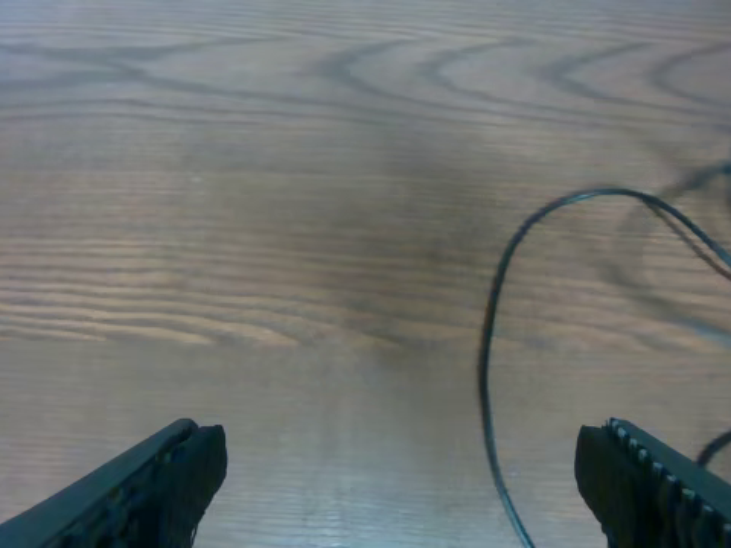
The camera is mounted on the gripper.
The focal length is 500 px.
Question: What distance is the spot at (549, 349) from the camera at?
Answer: 13.4 inches

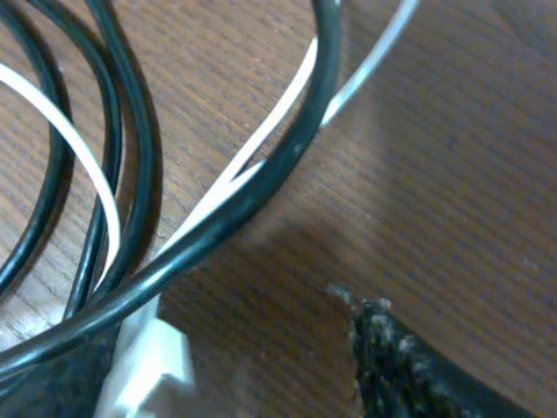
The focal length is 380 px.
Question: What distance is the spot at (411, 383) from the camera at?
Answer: 2.6 inches

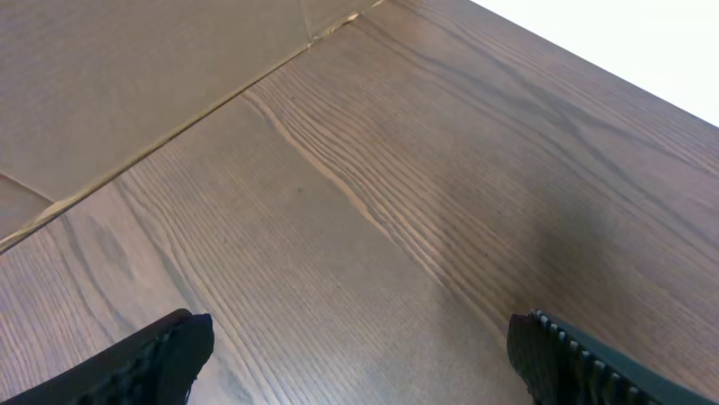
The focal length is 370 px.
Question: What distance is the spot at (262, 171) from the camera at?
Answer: 16.9 inches

